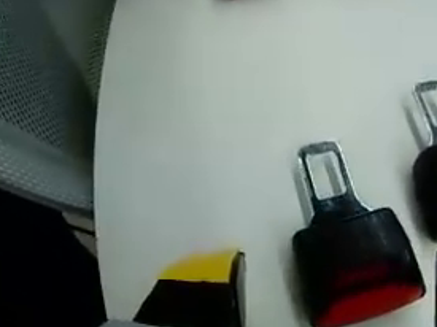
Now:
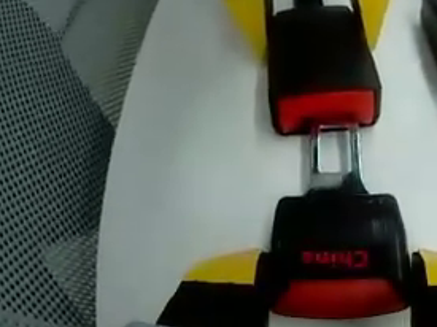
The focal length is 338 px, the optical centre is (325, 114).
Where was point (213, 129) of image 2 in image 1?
[177, 12]
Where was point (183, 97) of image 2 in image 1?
[156, 0]
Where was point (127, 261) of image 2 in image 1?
[121, 93]
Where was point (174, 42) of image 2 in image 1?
out of view
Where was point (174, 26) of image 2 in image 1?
out of view
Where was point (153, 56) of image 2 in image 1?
out of view
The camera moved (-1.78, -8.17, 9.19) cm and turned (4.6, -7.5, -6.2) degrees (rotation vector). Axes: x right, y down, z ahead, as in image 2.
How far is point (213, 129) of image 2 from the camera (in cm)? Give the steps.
Same point in image 1: (177, 12)
Lens distortion: too large to triangulate
Estimated depth: about 17.5 cm
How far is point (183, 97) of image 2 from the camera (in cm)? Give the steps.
Same point in image 1: (156, 0)
Lens distortion: too large to triangulate
Estimated depth: about 18.7 cm
